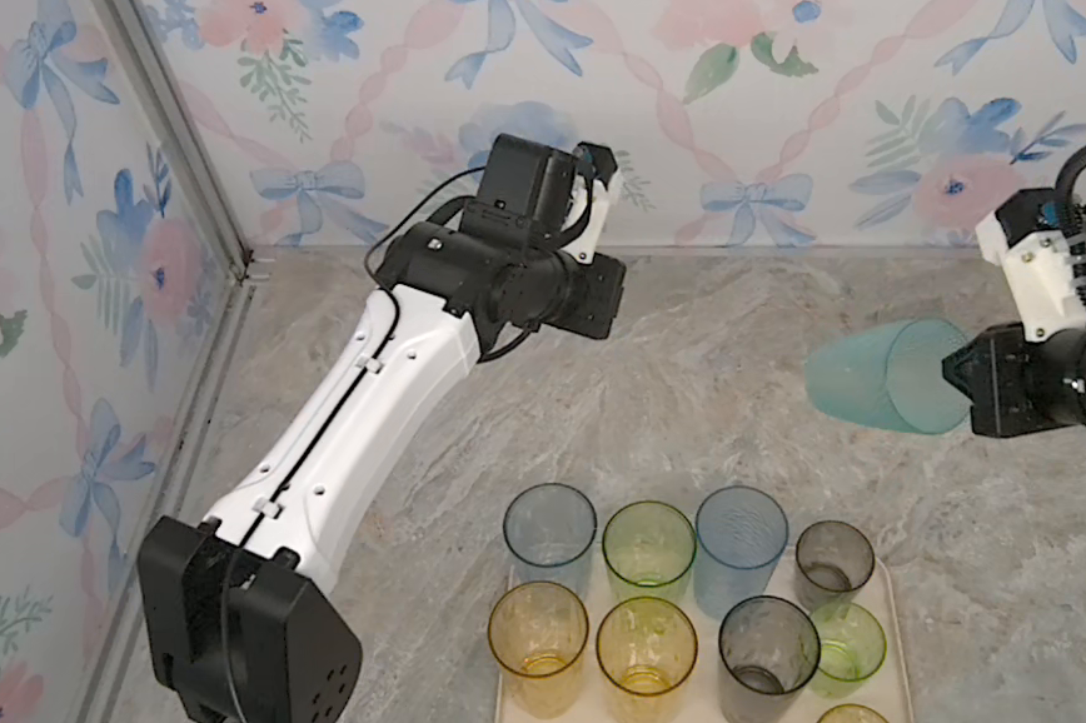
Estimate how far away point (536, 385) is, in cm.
111.3
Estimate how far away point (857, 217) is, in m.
1.254
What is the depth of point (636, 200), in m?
1.236
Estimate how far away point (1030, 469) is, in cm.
104.1
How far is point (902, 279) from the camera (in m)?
1.232
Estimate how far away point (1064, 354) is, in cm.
54.6
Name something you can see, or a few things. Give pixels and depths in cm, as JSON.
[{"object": "tall yellow plastic cup", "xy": [633, 647], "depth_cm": 82.3}]
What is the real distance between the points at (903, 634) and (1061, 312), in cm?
45.4
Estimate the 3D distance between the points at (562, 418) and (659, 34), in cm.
44.9
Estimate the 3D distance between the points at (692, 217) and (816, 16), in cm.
30.8
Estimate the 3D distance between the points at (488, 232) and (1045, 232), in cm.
35.3
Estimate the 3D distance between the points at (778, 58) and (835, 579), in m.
0.583
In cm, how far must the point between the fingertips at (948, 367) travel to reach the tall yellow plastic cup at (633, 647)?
36.9
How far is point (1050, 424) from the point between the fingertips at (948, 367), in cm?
10.4
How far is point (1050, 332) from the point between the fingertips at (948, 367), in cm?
10.6
